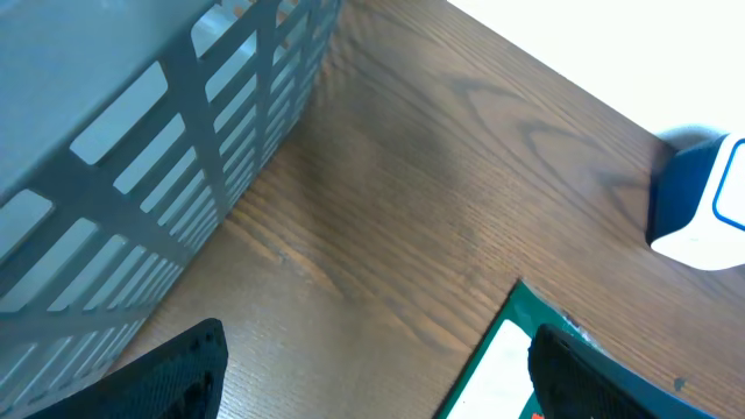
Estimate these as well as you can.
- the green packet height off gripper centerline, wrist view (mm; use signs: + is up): -209
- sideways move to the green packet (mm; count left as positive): -99
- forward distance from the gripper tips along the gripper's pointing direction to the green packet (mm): 148
